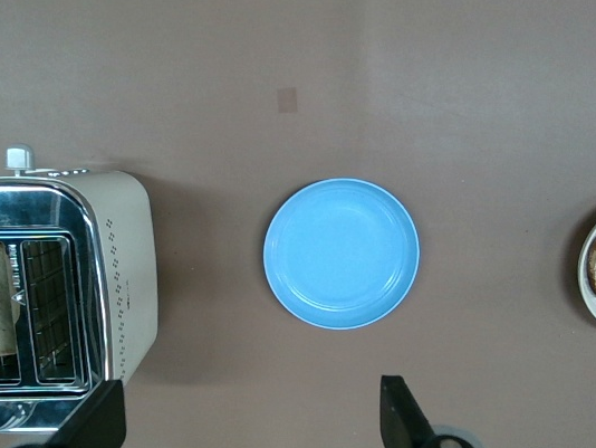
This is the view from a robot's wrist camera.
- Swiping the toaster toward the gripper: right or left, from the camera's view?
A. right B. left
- A
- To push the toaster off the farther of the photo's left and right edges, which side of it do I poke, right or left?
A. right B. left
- B
